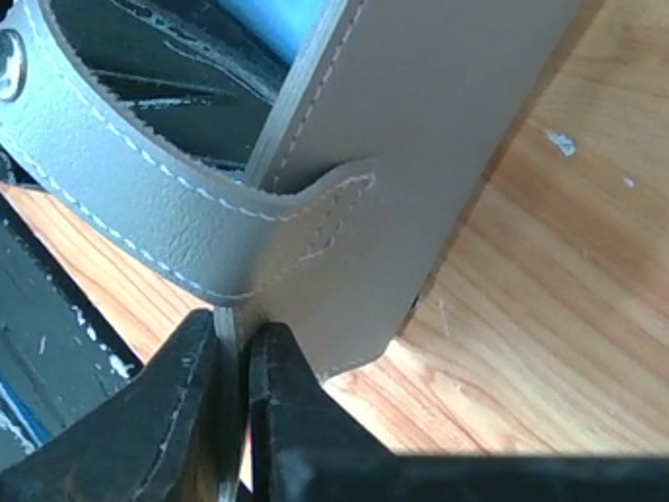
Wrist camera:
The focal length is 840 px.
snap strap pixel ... (119, 185)
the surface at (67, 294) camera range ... 12.2 in
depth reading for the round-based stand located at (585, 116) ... not visible
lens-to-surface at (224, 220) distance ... 4.4 in
